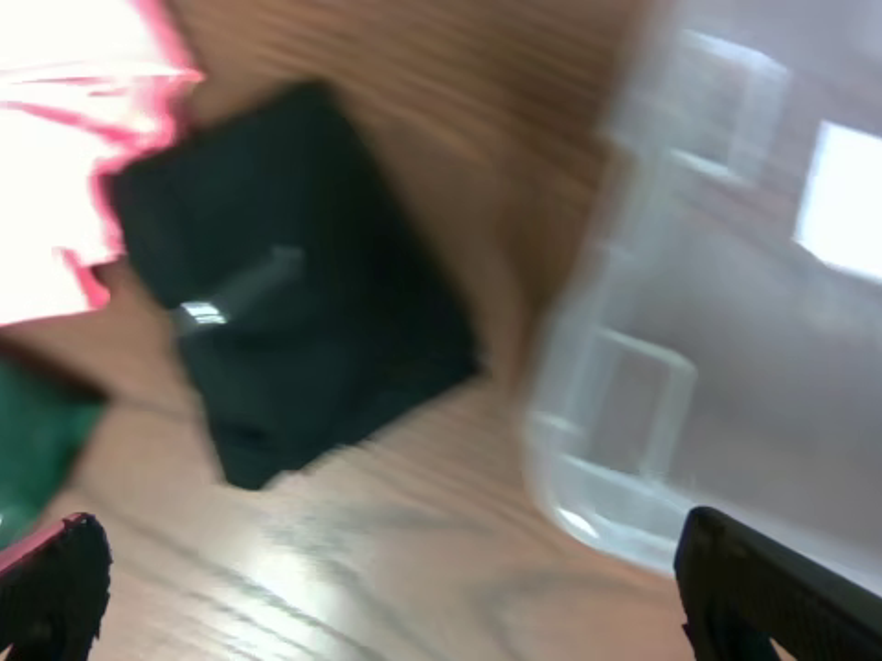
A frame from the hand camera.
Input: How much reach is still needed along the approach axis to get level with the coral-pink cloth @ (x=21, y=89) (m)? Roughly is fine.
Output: About 0.23m.
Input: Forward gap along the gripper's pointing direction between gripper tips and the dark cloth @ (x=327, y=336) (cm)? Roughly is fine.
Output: About 17cm.
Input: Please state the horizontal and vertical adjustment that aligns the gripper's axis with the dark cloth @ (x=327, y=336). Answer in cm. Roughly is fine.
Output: 2cm to the left, 5cm down.
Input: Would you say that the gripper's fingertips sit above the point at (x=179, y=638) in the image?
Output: Yes.
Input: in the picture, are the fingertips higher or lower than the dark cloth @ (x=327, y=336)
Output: Lower.
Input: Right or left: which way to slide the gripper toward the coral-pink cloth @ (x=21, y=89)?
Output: Left.
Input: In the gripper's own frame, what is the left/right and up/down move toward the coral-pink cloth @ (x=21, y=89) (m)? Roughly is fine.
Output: 0.17m to the left, 0.05m up.
